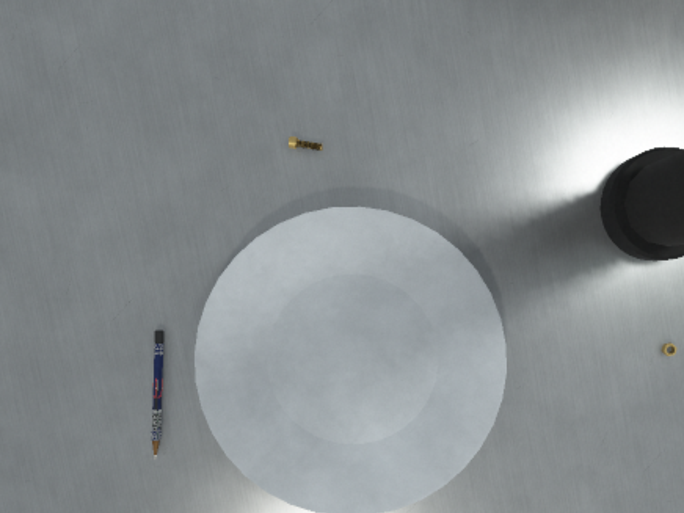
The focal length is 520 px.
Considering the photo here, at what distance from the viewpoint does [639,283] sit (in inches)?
16.28

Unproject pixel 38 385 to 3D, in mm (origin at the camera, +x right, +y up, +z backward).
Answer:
(-249, -108, -453)

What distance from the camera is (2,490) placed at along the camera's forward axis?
452mm

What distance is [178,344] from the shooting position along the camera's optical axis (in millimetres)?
445

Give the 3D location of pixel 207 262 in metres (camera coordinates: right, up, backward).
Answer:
(-0.108, -0.007, -0.445)

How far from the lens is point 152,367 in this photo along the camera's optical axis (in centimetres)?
44.6

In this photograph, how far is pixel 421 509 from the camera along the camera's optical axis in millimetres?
421

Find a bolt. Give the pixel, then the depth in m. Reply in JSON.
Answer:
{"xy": [305, 145], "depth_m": 0.436}

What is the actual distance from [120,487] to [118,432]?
4.6 centimetres

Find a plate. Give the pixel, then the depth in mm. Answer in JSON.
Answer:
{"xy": [350, 361], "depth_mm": 428}

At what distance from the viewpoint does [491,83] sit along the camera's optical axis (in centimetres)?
43.2

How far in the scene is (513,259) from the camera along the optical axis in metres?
0.424

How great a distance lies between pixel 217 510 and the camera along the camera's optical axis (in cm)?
43.6

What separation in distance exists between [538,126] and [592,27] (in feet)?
0.295

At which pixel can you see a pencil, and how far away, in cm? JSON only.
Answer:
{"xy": [157, 388], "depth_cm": 43.7}
